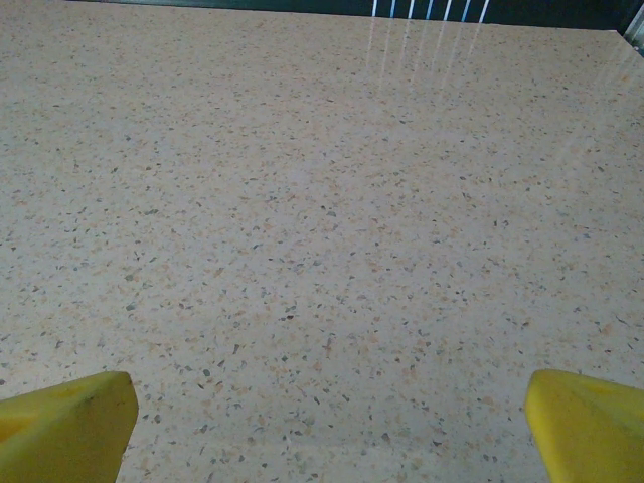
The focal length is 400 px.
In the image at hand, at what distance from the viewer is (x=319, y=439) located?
152 mm

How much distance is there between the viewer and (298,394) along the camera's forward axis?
0.162m

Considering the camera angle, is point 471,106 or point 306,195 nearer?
point 306,195

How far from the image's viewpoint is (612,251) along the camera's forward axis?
218mm

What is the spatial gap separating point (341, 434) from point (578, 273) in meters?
0.151

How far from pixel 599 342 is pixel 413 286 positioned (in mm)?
89

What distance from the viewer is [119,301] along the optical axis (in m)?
0.185

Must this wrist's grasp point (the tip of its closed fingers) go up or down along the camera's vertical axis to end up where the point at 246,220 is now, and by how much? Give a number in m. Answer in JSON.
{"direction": "up", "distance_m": 0.048}

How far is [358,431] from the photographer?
154 mm

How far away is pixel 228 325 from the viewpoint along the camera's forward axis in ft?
0.589

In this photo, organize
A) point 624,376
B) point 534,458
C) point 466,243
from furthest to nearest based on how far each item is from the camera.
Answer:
point 466,243 > point 624,376 > point 534,458

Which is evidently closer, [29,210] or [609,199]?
[29,210]

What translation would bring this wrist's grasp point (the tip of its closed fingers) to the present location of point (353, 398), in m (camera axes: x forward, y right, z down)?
(0.069, 0.011, 0.029)

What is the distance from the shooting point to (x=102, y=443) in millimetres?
82

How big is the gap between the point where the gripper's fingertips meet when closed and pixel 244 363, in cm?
8.5

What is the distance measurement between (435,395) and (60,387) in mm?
135

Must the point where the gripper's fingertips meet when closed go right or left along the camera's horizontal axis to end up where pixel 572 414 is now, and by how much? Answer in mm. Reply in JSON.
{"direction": "right", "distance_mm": 48}

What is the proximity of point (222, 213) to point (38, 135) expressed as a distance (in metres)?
0.148

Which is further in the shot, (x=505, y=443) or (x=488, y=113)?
(x=488, y=113)

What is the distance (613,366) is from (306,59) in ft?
1.001

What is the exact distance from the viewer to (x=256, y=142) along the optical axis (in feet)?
0.865

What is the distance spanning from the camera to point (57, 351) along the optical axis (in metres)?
0.168

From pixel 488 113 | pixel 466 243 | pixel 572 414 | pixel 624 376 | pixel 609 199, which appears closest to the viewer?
pixel 572 414

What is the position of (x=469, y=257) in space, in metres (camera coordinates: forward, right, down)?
(0.211, 0.078, 0.006)

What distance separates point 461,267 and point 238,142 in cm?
16.2

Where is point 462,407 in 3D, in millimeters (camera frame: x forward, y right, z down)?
(161, 57, 67)

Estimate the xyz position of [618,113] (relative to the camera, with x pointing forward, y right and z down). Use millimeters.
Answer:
(307, 233, -104)
